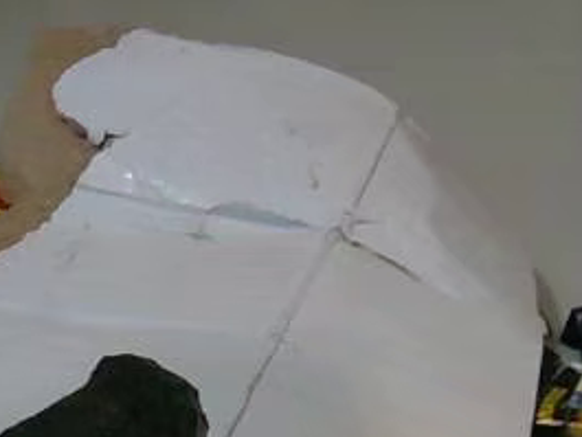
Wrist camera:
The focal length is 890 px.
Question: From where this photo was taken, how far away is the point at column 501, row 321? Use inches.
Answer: About 7.7 in from the camera.

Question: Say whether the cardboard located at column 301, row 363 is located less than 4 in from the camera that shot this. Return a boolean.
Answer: False

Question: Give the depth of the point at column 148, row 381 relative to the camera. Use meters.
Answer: 0.092 m, roughly.

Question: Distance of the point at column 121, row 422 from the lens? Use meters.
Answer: The depth is 0.082 m.

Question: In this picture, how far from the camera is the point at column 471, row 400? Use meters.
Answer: Somewhere near 0.172 m.

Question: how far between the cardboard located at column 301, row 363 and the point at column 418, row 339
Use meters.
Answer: Approximately 0.030 m.

